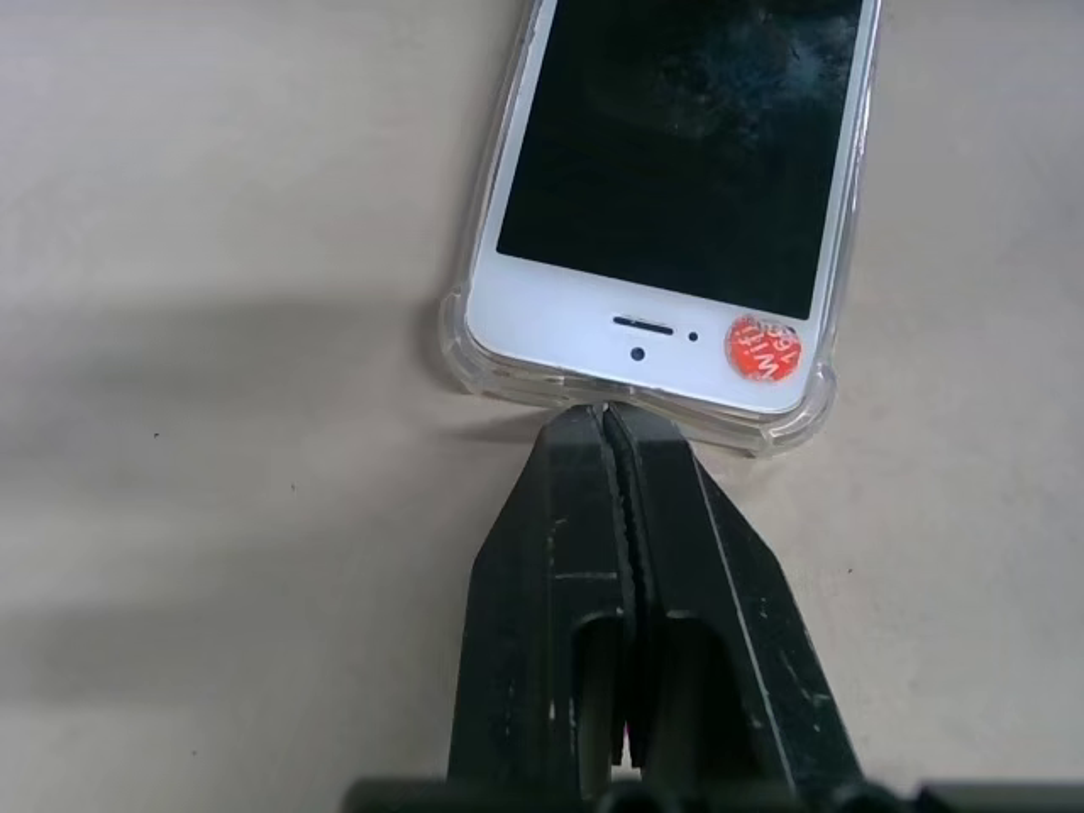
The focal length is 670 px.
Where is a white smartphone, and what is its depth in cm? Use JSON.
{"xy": [664, 237], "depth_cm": 10.5}
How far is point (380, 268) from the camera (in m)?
0.108
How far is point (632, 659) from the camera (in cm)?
6.2
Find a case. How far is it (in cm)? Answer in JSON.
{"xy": [486, 373], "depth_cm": 10.3}
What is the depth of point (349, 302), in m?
0.106
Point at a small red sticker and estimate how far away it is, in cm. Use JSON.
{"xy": [763, 348], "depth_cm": 10.4}
